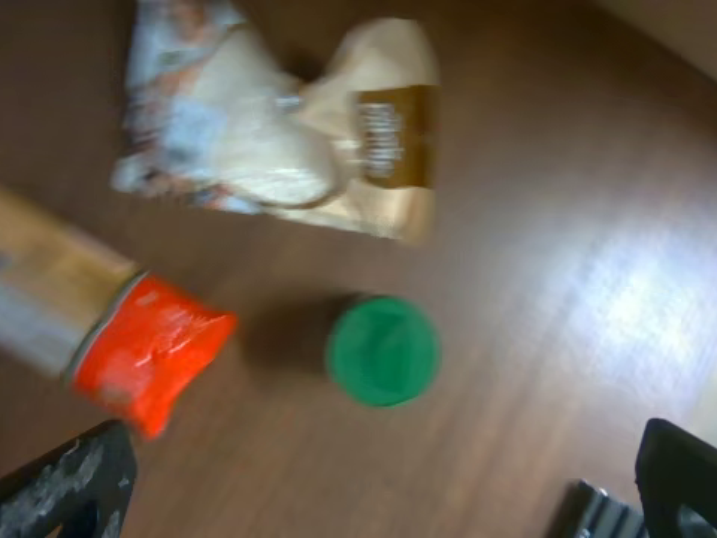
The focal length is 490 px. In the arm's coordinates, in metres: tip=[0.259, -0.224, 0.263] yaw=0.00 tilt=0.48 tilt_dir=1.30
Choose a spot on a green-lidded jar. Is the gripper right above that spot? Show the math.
Green-lidded jar: pixel (383, 350)
Spot straight below the gripper: (346, 338)
Gap right in the image: about 0.022 m
Gap up in the image: about -0.008 m
Image right, in the arm's axes = (cos(yaw), sin(yaw)) = (cos(0.00), sin(0.00)) = (1.000, 0.000)
Image up, in the arm's axes = (-sin(yaw), cos(yaw)) = (0.000, 1.000)
Move = gap right * image right + gap up * image up = 0.022 * (1.000, 0.000) + (-0.008) * (0.000, 1.000) = (0.022, -0.008) m
Goal = tip + move = (0.259, -0.224) + (0.022, -0.008) = (0.281, -0.232) m
Distance to move = sqrt(0.022^2 + (-0.008)^2) = 0.023 m
Lined up (within 0.02 m)? 0.023 >= 0.02, so no
